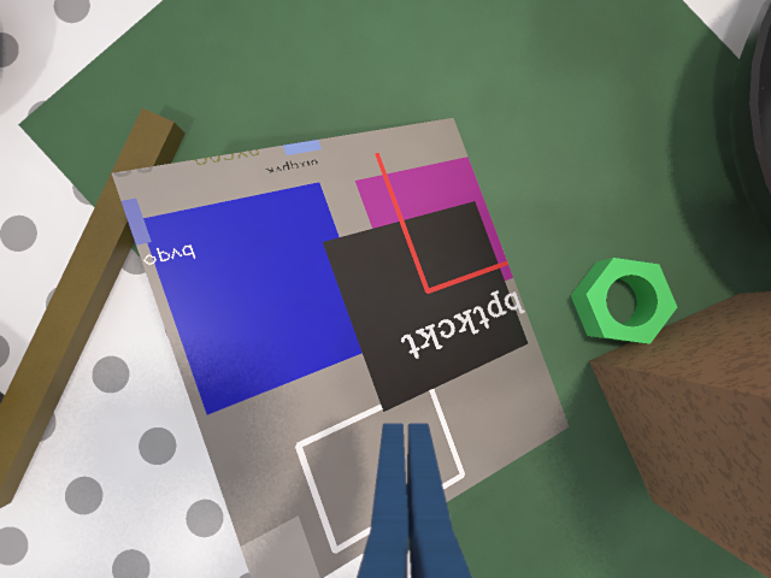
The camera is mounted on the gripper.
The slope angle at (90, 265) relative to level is 0 degrees.
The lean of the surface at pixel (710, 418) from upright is 0 degrees.
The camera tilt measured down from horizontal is 87 degrees.
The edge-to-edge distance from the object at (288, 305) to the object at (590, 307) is 20 millimeters.
